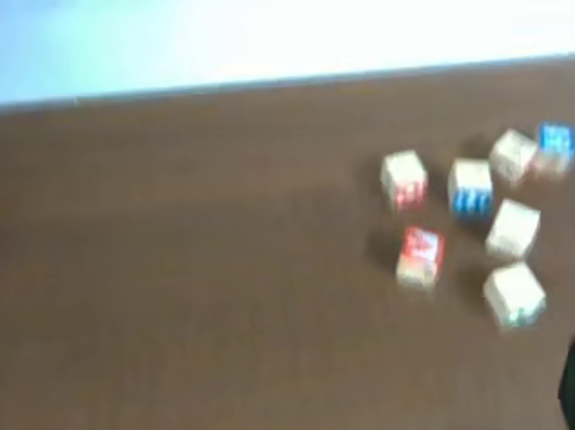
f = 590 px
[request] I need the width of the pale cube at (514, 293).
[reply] 4.1 centimeters.
